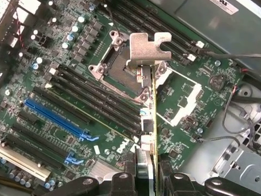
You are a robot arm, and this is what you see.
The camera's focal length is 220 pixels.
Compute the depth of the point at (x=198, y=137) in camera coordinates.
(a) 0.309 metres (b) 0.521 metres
a
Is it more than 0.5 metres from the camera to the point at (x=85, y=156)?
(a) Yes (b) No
b
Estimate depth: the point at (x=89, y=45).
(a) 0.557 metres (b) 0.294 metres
b
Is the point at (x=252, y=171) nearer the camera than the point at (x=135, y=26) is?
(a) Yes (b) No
a
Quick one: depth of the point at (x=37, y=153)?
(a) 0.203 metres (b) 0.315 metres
b
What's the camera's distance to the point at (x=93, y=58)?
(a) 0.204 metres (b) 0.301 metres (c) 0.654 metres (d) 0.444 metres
b
